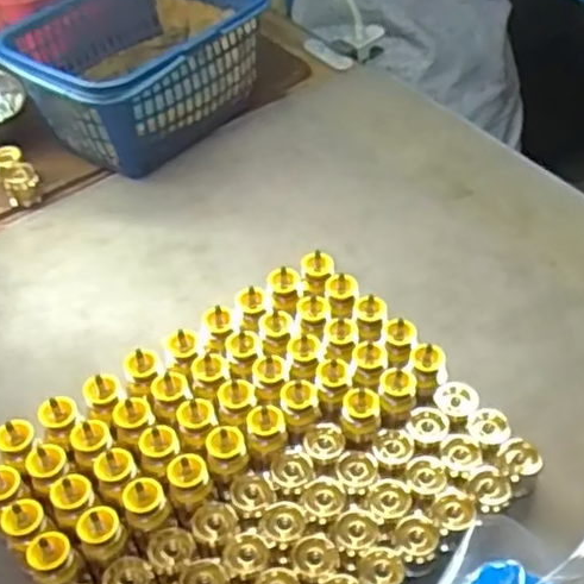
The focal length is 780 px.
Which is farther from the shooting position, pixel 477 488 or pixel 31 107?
pixel 31 107

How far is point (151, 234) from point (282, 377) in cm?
23.8

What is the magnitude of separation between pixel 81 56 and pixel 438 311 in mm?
469

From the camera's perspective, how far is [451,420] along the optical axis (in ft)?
1.80

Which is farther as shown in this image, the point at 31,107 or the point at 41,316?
the point at 31,107

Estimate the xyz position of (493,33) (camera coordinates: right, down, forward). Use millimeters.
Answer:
(322, -406, 1275)

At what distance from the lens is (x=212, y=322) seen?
1.953 feet

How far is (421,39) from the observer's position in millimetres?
1210

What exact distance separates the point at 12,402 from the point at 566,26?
125.6 cm

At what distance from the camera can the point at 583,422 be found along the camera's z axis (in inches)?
22.68

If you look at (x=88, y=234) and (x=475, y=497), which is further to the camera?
(x=88, y=234)

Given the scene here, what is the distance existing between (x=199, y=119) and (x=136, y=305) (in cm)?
23.0

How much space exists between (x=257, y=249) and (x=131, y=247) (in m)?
0.11

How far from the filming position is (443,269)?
693 mm

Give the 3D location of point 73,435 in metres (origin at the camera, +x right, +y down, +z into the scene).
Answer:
(-0.146, 0.097, 0.522)

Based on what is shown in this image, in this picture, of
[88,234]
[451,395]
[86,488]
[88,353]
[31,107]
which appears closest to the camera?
[86,488]

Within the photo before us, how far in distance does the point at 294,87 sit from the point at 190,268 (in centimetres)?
31.9

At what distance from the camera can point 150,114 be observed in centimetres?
75.1

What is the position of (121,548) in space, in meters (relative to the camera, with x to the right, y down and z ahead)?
(-0.107, 0.162, 0.481)

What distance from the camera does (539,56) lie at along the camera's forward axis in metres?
1.52

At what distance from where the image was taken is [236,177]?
784 millimetres

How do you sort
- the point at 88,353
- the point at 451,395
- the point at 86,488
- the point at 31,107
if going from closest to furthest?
the point at 86,488 < the point at 451,395 < the point at 88,353 < the point at 31,107

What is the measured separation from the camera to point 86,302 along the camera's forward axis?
0.67 meters
